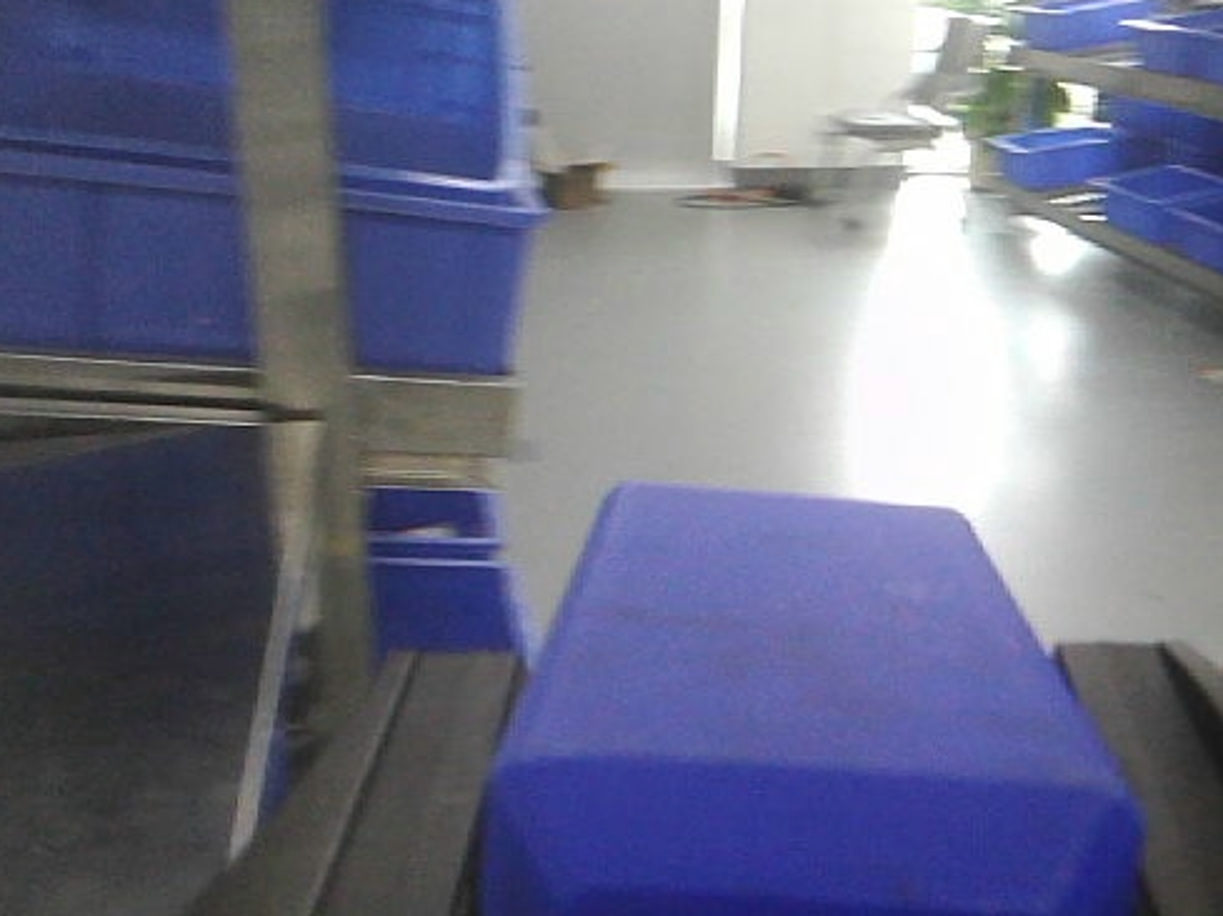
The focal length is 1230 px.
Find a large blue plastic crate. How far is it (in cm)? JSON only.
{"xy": [806, 797], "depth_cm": 7.7}
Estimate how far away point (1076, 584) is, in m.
2.765
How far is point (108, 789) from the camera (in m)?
0.487
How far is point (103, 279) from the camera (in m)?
0.867
